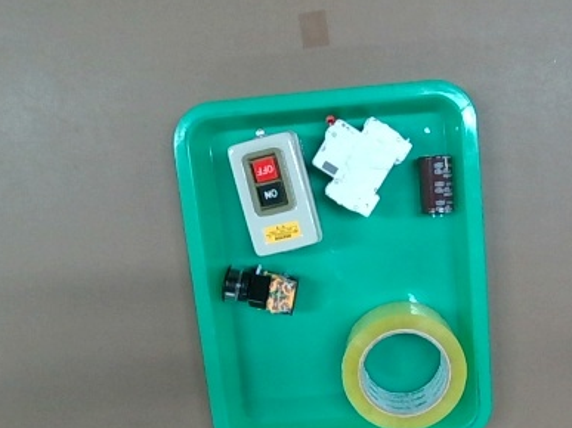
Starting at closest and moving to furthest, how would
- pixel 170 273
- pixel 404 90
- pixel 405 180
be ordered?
pixel 404 90, pixel 405 180, pixel 170 273

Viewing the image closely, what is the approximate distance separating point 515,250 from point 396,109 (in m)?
0.17

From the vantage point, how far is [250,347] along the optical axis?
1.815 ft

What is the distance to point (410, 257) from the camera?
0.53 meters

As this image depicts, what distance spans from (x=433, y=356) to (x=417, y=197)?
6.10 inches

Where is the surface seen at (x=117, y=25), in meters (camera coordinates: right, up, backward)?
(-0.146, 0.164, -0.542)

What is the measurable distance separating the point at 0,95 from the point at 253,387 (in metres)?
0.35

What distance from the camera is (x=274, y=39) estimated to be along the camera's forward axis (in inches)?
20.71

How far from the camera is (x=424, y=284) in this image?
0.53 metres

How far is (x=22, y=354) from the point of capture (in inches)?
22.83

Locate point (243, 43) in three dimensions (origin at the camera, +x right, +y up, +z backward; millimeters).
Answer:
(-36, 149, -530)

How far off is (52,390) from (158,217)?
208 mm

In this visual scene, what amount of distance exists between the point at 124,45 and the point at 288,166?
19.0 centimetres

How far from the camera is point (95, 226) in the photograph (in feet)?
1.84

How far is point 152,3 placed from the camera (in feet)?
1.76

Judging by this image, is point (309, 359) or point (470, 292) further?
point (309, 359)

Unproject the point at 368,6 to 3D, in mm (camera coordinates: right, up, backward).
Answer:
(73, 180, -514)

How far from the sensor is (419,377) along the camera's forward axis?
1.759 feet

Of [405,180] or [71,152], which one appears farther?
[71,152]

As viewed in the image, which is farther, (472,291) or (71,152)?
(71,152)

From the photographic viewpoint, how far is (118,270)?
1.841 feet

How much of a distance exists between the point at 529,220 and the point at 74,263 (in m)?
0.43

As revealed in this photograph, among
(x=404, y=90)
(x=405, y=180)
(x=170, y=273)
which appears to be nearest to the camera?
(x=404, y=90)
